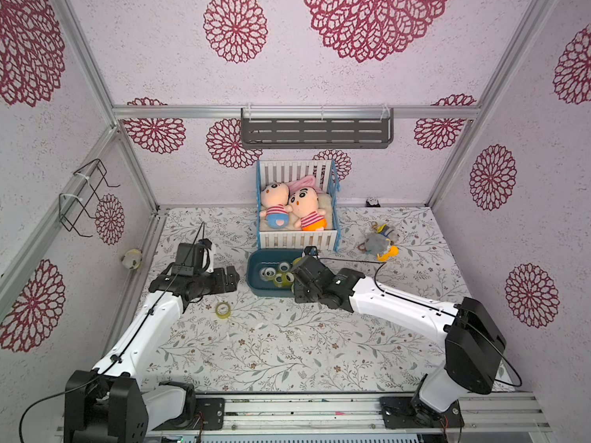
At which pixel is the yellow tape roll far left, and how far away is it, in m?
(223, 310), 0.945 m
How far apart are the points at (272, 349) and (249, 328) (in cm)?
9.7
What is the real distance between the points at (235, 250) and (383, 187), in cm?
66.6
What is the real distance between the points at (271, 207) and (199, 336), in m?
0.499
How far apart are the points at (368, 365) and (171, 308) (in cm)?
59.3
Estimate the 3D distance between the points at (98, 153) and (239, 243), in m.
0.535
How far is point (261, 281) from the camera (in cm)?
101.4
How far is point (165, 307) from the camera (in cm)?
53.6
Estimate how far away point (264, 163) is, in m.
1.107
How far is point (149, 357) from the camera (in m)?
0.481
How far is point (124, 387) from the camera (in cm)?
40.3
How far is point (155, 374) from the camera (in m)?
0.827
